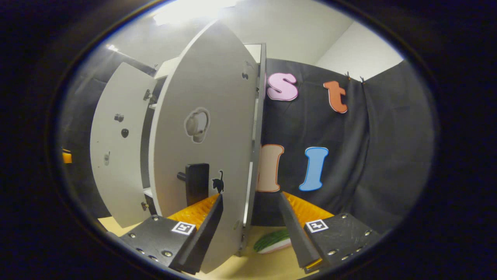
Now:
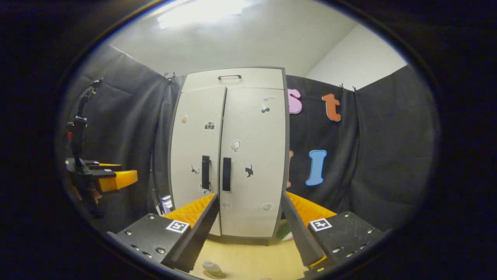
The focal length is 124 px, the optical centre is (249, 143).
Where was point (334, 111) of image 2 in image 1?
[339, 101]
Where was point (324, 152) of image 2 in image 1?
[324, 150]
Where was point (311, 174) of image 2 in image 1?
[308, 176]
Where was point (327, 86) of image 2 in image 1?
[331, 74]
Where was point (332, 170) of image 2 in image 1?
[334, 173]
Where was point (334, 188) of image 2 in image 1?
[335, 195]
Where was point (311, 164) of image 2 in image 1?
[307, 164]
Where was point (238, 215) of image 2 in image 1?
hidden
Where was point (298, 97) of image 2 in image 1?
[293, 82]
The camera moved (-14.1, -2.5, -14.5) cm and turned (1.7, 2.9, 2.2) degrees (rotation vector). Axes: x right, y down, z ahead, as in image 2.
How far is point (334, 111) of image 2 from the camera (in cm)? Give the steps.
Match in image 1: (339, 101)
Lens distortion: too large to triangulate
Depth ≈ 79.0 cm
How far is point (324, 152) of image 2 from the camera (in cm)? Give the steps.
Match in image 1: (324, 150)
Lens distortion: too large to triangulate
Depth ≈ 79.8 cm
